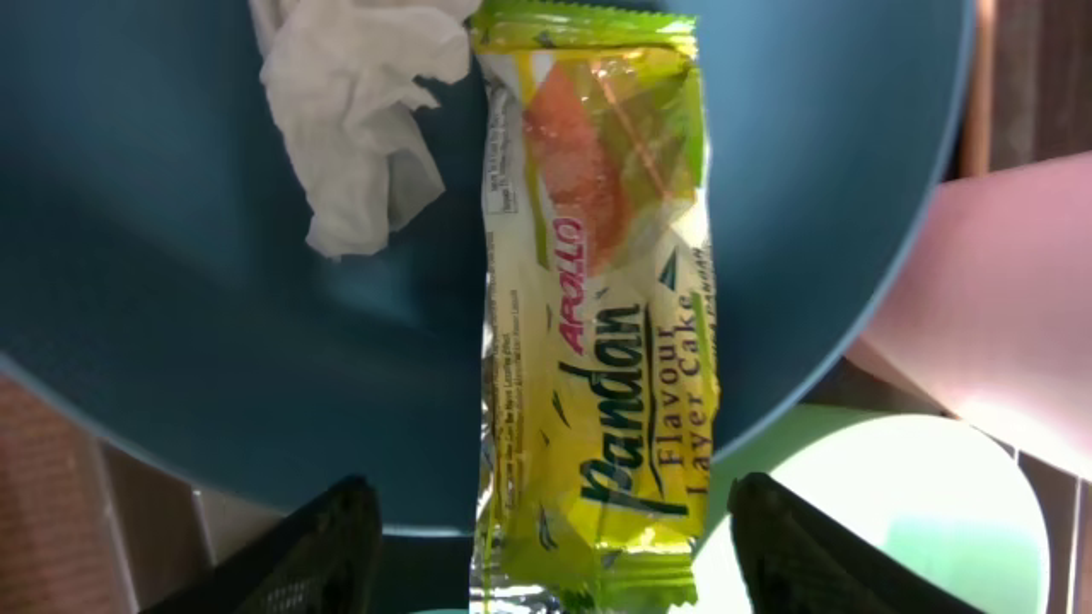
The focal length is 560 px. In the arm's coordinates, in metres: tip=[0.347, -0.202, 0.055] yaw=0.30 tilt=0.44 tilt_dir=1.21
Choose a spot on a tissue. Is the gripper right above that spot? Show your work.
Tissue: pixel (347, 48)
Going straight down, the gripper lands at: (534, 488)
Offset right in the picture ≈ -0.031 m
Offset up in the picture ≈ 0.081 m
Picture right, in the arm's axes = (cos(yaw), sin(yaw)) = (cos(0.30), sin(0.30)) = (0.955, 0.296)
Picture up, in the arm's axes = (-sin(yaw), cos(yaw)) = (-0.296, 0.955)
Move = offset right × picture right + offset up × picture up = -0.031 × (0.955, 0.296) + 0.081 × (-0.296, 0.955) = (-0.054, 0.068) m
New position = tip + move = (0.347, -0.202) + (-0.054, 0.068) = (0.293, -0.134) m
Distance to move = √((-0.054)² + 0.068²) = 0.087 m
Lined up (within 0.02 m)? 0.087 ≥ 0.02, so no
